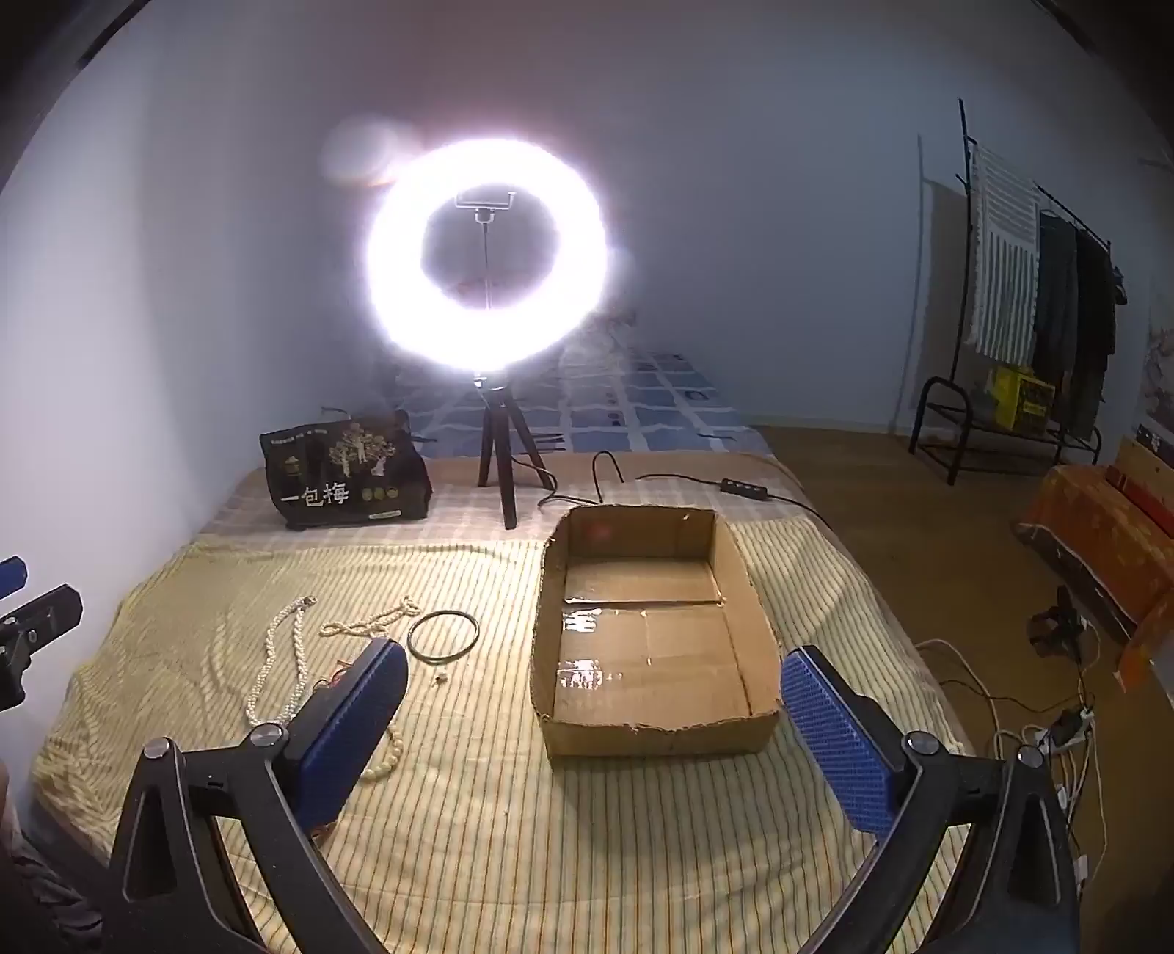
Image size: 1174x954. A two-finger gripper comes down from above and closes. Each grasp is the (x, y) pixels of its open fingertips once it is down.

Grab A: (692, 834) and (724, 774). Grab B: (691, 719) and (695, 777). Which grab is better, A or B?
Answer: B

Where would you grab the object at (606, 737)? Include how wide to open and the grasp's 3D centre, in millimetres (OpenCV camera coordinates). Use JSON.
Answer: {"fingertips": [[652, 775], [682, 721]], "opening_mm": 47, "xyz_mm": [50, 155, 264]}

